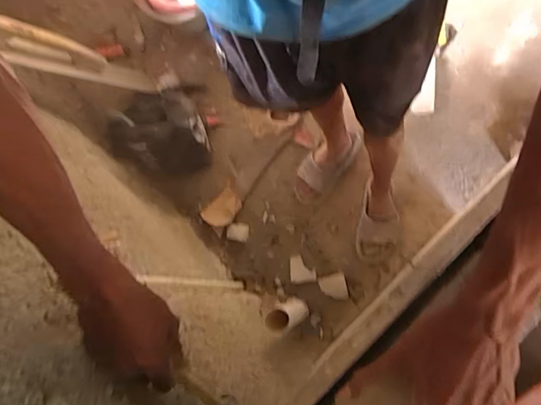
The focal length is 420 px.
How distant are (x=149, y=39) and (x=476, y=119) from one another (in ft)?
3.717

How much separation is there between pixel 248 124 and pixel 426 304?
3.644 ft

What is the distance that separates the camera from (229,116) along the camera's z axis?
143.9cm

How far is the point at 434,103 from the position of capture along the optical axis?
4.221 feet

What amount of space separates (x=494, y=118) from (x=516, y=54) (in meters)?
0.248

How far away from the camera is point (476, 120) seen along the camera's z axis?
49.89 inches

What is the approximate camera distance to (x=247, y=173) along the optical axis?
4.477ft

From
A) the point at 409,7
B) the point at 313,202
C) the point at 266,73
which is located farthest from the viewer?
the point at 313,202

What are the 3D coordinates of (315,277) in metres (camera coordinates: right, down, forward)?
(0.143, 0.230, 1.257)

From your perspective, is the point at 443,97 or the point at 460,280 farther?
the point at 443,97

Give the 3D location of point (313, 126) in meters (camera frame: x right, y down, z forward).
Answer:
(0.145, -0.246, 1.345)

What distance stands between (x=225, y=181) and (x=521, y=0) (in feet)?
3.876

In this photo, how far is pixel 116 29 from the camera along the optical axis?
5.041 feet

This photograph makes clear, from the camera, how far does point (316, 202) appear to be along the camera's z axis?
4.295 feet

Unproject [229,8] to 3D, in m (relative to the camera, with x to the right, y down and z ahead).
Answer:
(-0.043, -0.221, 0.493)

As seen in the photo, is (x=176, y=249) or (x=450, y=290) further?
(x=176, y=249)

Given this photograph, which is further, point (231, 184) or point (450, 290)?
point (231, 184)

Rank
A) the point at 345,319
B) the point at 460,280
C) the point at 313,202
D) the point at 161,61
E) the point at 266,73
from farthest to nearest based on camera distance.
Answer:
the point at 161,61
the point at 313,202
the point at 345,319
the point at 266,73
the point at 460,280

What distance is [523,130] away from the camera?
3.995ft

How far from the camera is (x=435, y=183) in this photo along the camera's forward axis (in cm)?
123.9

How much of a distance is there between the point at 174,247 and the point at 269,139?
450 mm

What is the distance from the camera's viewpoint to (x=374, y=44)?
1.792 ft

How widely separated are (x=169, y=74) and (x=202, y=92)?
12.0 cm
